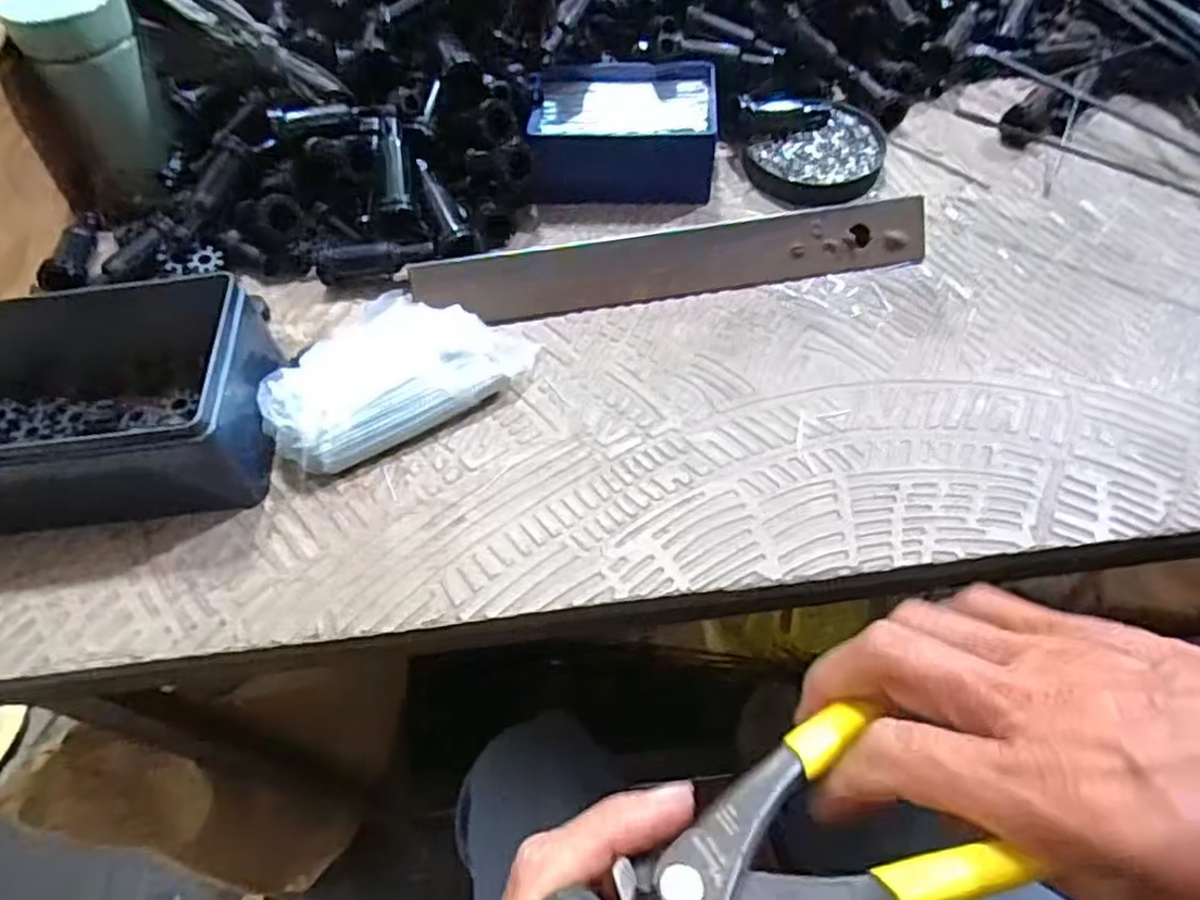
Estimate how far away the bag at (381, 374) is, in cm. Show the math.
Edges: (278, 455), (511, 332)
Real size ~ 13.1 cm
Apparent size = sqrt((511 - 278)**2 + (455 - 332)**2) = 263 px
Focal length ~ 750 px
Distance = focal length * real size / apparent size = 750 * 13.1 / 263 = 37.4 cm
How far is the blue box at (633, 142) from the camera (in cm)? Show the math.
Edges: (526, 132), (717, 132)
Real size ~ 11.9 cm
Apparent size = 717 - 526 = 191 px
Distance = focal length * real size / apparent size = 750 * 11.9 / 191 = 46.7 cm
